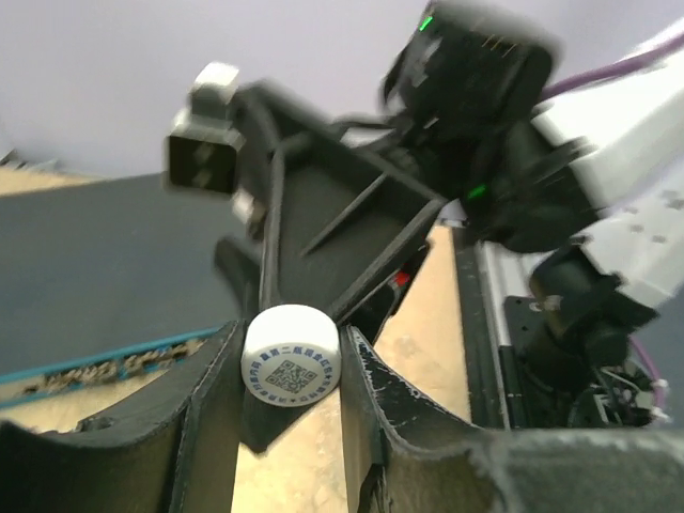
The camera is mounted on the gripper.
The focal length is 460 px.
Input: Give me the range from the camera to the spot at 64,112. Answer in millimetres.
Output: 668 millimetres
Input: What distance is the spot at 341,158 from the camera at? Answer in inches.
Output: 7.3 inches
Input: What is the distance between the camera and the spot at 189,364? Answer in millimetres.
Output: 104 millimetres
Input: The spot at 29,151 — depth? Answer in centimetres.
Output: 72.0 centimetres
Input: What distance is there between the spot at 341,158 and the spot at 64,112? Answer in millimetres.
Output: 662 millimetres
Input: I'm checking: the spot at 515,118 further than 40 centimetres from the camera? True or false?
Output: False
